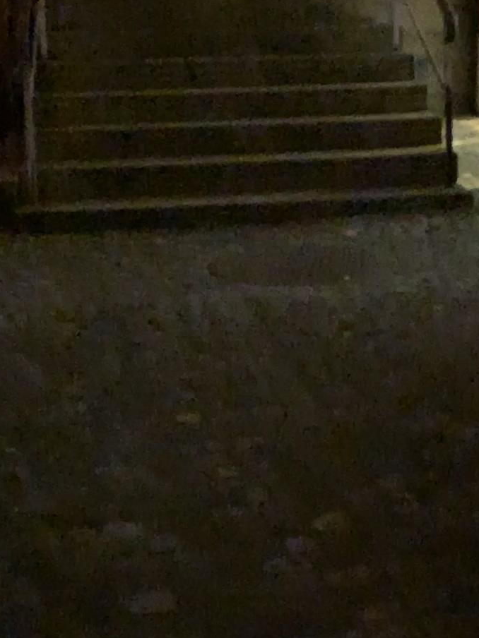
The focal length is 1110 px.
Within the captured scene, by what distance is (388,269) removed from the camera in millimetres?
4510

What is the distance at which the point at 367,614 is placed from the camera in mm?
2259

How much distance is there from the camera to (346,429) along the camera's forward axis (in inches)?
121

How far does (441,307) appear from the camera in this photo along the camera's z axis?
158 inches

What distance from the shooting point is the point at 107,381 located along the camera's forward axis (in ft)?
11.3

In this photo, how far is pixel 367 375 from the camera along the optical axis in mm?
3430

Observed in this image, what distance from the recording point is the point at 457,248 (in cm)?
477

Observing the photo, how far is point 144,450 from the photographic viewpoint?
2997 millimetres

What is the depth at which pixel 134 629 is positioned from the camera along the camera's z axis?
2.24 meters
